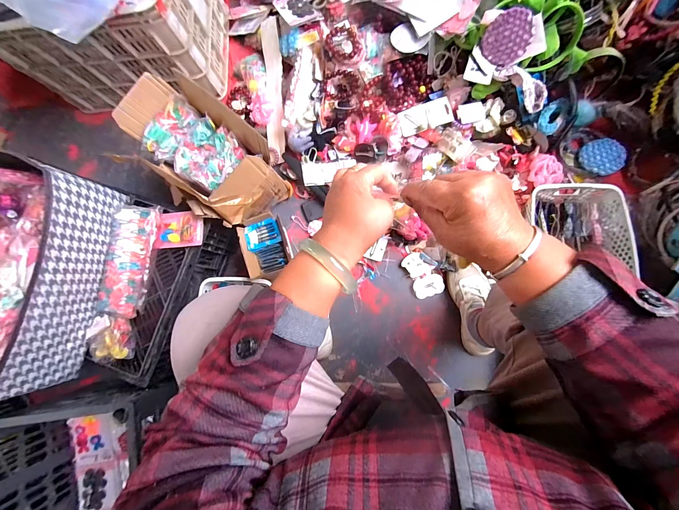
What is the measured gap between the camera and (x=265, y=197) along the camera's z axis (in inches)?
27.02

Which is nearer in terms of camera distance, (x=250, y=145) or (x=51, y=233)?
(x=51, y=233)

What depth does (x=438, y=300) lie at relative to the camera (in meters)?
0.756

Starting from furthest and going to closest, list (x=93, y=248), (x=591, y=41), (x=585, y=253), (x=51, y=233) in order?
1. (x=591, y=41)
2. (x=93, y=248)
3. (x=51, y=233)
4. (x=585, y=253)

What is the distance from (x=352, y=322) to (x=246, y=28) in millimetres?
935

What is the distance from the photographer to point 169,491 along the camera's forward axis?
0.635 feet

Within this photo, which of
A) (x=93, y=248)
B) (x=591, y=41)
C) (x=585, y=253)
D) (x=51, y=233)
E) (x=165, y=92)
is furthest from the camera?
(x=591, y=41)

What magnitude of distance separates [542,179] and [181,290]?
3.037ft

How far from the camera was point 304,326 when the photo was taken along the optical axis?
0.262 m

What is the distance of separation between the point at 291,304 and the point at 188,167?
1.771 ft

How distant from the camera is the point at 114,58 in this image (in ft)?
2.369

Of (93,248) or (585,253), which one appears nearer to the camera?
(585,253)

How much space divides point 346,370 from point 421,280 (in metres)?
0.308

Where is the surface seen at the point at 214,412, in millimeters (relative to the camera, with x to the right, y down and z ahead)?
(-106, 134, 244)

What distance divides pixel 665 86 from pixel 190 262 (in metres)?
1.226

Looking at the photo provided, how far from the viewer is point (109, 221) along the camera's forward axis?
604mm

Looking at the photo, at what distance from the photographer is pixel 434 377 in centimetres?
73.3

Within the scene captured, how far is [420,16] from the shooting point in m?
0.693

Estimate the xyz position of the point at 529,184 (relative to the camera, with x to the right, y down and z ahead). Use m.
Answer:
(0.501, -0.187, 0.758)

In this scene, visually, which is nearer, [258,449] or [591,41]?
[258,449]

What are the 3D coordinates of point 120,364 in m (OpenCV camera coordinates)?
(-0.472, 0.237, 0.619)

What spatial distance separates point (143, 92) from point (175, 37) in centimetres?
16.0

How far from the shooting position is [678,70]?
693mm
